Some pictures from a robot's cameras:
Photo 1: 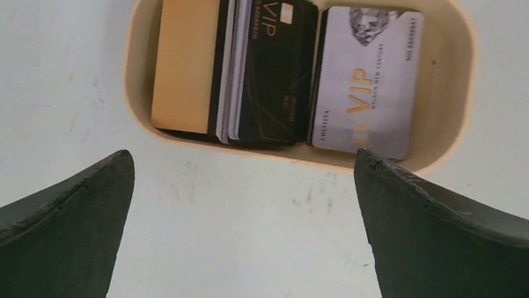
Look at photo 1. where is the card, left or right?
right
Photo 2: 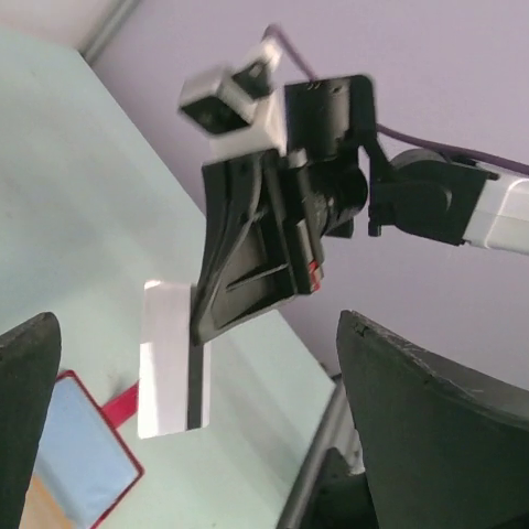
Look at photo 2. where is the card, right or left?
left
